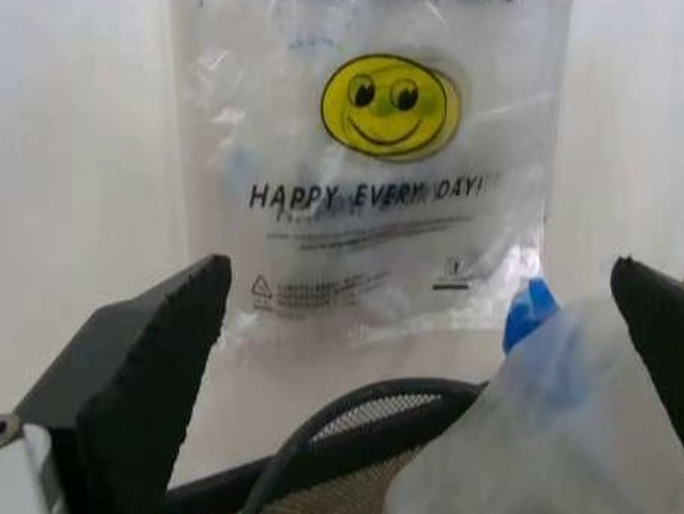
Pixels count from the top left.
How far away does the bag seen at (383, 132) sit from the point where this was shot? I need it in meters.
About 0.402 m
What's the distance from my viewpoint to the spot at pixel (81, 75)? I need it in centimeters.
About 35.5 cm
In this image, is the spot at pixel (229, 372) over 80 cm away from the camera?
No
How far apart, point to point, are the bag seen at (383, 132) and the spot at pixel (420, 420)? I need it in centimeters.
About 32.0 cm
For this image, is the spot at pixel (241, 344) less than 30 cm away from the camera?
No
